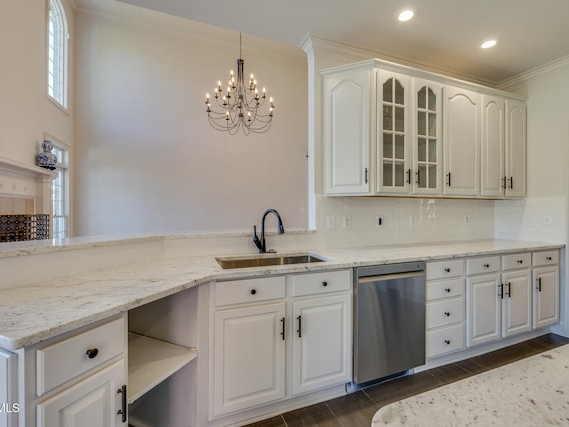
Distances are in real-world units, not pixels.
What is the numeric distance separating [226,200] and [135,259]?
3005mm

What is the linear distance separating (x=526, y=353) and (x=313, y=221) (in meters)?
2.17

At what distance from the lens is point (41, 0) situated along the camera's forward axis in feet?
11.9

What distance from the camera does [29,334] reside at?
792 millimetres

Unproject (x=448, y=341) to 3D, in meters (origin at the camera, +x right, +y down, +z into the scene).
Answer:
(1.28, 1.00, 2.26)

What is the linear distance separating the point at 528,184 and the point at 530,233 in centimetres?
52

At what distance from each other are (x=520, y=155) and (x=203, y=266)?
334 cm

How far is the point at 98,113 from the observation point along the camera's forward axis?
14.1 feet

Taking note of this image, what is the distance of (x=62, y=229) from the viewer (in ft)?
13.6

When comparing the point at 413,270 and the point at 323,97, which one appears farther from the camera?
the point at 323,97

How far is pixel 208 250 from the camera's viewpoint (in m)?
2.19

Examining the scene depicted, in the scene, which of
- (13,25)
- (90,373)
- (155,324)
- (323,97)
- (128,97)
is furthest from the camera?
(128,97)

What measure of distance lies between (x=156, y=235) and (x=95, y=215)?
2.90m

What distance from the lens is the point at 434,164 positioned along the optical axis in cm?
257

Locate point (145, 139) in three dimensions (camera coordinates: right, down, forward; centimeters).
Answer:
(-210, -112, 441)

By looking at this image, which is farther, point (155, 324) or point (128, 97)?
point (128, 97)

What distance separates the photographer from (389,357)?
2013mm

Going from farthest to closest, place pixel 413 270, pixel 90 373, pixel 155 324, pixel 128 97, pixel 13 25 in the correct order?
pixel 128 97
pixel 13 25
pixel 413 270
pixel 155 324
pixel 90 373

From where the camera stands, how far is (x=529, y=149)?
3.05m

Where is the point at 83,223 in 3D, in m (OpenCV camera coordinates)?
(-2.91, 0.15, 4.24)

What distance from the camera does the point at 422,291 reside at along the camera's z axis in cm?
212

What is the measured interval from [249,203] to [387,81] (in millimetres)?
3129

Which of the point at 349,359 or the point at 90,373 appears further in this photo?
the point at 349,359
